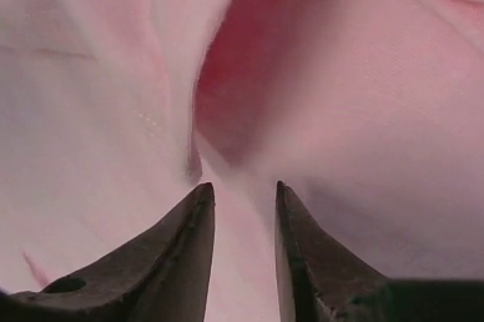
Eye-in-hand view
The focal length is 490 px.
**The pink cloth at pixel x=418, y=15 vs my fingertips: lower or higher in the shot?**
higher

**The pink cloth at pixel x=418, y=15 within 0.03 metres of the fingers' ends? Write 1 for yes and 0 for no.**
0

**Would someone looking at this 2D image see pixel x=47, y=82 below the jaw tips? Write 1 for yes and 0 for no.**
0

